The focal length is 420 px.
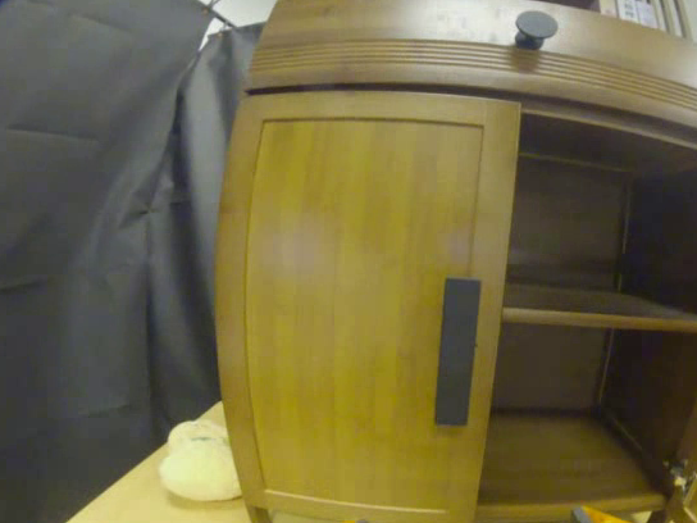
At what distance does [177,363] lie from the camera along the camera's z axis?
1.386 meters

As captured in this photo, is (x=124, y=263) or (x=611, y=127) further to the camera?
(x=124, y=263)

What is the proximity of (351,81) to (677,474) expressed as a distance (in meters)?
0.716

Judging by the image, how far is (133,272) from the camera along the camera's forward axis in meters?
1.305

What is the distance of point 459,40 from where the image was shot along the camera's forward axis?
0.402 metres

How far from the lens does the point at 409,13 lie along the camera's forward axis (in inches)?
16.39

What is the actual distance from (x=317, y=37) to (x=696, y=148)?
486 millimetres

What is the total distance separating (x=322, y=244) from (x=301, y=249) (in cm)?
2.3

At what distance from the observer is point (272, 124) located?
1.433 ft

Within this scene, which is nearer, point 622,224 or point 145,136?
point 622,224

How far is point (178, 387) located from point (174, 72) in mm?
1424

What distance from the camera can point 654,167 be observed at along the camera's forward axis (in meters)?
0.550

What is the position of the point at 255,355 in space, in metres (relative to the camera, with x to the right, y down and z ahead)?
(-0.111, 0.118, 0.458)

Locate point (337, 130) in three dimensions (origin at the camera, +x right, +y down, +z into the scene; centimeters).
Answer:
(-1.8, -16.0, 42.4)

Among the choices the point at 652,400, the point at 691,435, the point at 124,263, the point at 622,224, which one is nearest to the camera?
the point at 691,435

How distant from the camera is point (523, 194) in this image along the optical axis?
2.520 ft

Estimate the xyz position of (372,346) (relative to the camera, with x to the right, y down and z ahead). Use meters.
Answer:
(0.024, 0.103, 0.429)

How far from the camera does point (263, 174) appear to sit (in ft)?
1.450

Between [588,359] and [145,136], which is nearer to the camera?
[588,359]

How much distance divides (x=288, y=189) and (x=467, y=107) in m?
0.211

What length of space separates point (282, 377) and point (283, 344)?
46 mm

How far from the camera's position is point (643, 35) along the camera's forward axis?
13.80 inches

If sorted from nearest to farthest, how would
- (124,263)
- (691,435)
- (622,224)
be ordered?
1. (691,435)
2. (622,224)
3. (124,263)
